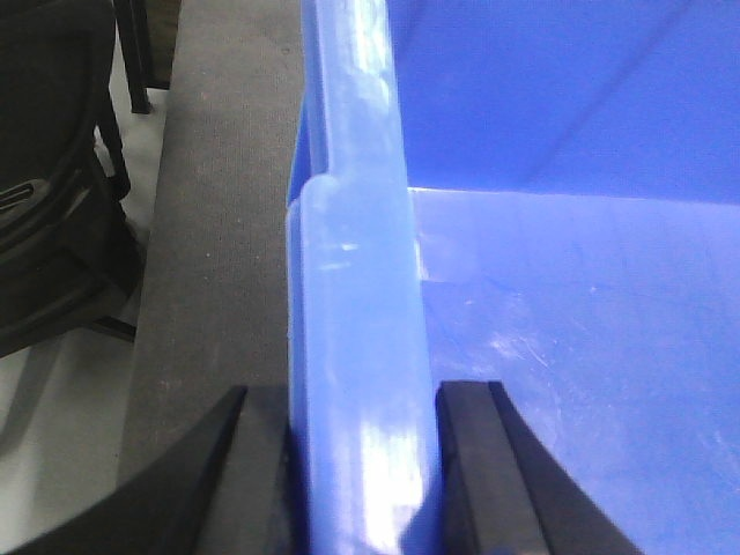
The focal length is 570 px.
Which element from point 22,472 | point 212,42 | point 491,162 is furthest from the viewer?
point 22,472

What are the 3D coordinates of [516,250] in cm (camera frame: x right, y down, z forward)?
(9.1, -0.1, 31.8)

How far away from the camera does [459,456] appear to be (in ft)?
0.257

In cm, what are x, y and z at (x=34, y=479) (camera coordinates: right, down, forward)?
(-70.0, 50.0, 126.3)

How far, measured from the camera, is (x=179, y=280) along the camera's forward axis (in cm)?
49.6

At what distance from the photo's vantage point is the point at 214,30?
0.683 m

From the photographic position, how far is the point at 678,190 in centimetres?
33.9

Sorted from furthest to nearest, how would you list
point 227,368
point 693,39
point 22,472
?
point 22,472 > point 227,368 > point 693,39

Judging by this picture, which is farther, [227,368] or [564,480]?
[227,368]

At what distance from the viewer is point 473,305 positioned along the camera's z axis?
0.991 ft

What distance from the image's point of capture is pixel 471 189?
0.326 m

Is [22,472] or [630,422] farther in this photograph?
[22,472]

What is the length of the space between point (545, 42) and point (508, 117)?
0.155 ft

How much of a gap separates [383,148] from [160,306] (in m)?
0.418

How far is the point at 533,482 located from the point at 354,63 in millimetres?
81

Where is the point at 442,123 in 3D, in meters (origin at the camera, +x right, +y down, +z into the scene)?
(0.042, -0.061, 0.271)

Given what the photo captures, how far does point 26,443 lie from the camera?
50.88 inches

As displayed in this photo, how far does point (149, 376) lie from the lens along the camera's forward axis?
1.476 ft

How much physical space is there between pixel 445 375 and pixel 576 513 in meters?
0.218

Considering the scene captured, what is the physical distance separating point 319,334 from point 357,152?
0.116ft

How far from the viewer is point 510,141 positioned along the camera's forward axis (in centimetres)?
28.9

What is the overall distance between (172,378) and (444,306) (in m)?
0.252
